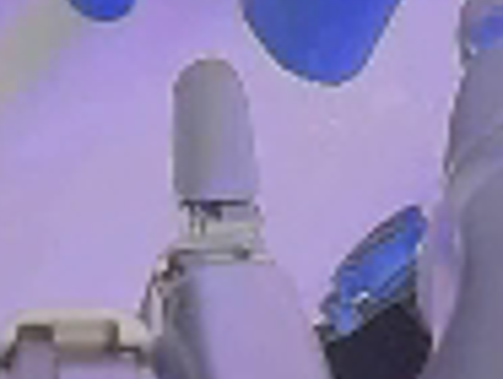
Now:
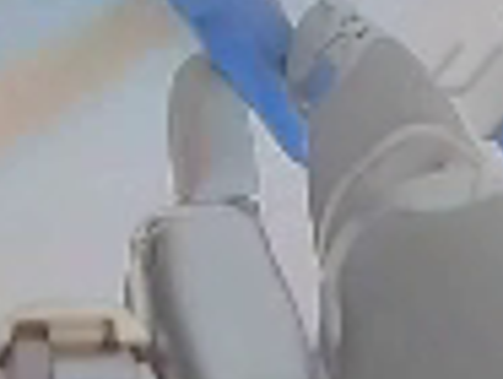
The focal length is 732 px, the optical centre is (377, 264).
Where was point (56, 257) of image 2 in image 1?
[57, 219]
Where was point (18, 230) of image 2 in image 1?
[23, 185]
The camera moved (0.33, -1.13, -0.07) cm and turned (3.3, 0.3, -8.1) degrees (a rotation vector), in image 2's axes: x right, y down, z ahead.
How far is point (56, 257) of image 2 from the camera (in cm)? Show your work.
Match in image 1: (57, 219)
Lens distortion: too large to triangulate
Depth ≈ 18.7 cm
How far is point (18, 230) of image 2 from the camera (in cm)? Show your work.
Match in image 1: (23, 185)
Lens distortion: too large to triangulate
Depth ≈ 16.8 cm
